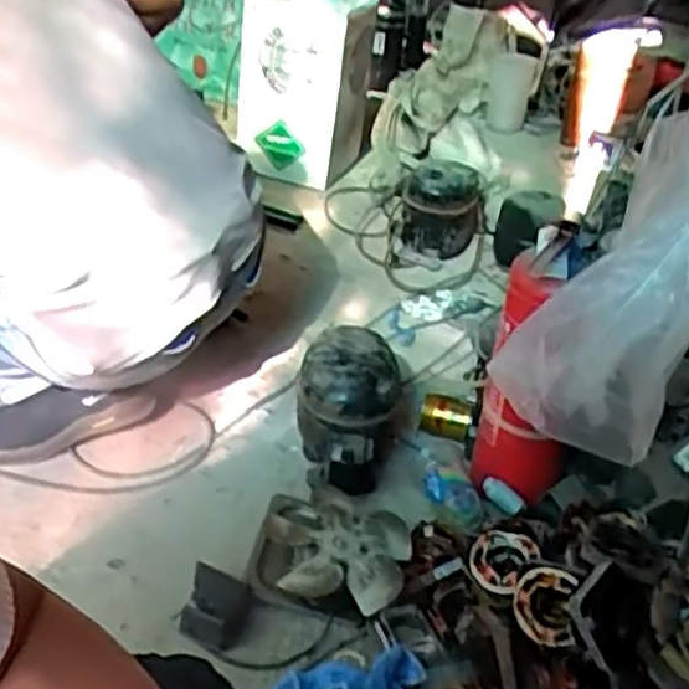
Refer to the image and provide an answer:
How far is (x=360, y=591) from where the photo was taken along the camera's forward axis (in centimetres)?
101.7

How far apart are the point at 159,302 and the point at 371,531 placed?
0.394 metres

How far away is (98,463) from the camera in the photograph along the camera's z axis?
4.043 feet

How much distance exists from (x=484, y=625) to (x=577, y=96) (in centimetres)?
172.8

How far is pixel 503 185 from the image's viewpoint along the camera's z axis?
6.931 feet

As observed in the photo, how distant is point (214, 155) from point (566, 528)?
0.642 m

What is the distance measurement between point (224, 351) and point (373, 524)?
0.497 metres

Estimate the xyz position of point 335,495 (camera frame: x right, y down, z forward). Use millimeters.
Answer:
(-11, 193, 1108)

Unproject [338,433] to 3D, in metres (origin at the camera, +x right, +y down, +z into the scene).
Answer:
(-0.009, 0.122, 1.189)

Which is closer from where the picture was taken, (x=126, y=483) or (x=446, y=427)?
(x=126, y=483)

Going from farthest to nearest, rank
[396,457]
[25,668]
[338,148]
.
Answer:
[338,148], [396,457], [25,668]

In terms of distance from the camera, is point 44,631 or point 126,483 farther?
point 126,483

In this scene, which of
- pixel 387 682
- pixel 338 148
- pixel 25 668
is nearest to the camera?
pixel 25 668

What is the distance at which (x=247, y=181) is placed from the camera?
115.3cm

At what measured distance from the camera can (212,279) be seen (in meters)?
1.115

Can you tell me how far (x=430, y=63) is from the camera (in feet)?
8.277

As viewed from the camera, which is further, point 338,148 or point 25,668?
point 338,148

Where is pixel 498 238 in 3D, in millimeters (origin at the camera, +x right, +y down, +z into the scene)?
(302, -207, 1702)

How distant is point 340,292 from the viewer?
166.1cm

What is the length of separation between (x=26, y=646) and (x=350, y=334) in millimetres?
908

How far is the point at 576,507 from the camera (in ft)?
3.755

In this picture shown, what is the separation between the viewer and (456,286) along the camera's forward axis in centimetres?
174.4

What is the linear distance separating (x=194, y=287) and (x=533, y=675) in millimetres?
597
